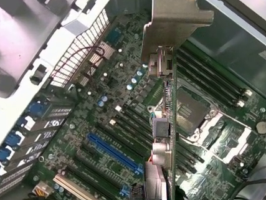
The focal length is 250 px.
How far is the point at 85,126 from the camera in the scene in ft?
1.253

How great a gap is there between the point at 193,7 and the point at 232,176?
0.342 meters

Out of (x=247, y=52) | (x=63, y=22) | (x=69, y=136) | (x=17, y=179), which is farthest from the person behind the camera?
(x=63, y=22)

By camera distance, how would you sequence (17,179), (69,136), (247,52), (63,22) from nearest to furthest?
(247,52) → (17,179) → (69,136) → (63,22)

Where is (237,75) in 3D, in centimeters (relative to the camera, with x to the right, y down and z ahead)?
(16.0, -3.8, 37.0)

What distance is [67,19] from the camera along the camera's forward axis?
409 mm

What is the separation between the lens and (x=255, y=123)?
0.373m

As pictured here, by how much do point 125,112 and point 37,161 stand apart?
158 mm

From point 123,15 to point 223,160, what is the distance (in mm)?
245

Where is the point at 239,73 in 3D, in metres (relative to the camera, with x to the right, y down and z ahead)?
(0.159, -0.039, 0.363)

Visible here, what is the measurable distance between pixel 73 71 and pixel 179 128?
0.176 m

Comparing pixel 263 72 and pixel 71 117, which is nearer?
pixel 263 72

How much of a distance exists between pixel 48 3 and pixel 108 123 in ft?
0.638

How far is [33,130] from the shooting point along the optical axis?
11.30 inches

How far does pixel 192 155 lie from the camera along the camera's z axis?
36.9cm

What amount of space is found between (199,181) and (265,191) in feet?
0.383

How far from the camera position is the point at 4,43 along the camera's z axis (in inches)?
15.94

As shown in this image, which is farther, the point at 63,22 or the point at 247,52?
the point at 63,22

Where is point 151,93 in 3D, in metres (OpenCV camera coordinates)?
(0.028, -0.010, 0.379)

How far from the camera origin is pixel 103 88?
0.382 metres

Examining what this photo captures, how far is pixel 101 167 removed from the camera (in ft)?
1.238

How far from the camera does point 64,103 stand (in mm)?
325

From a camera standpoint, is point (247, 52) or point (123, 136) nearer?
point (247, 52)
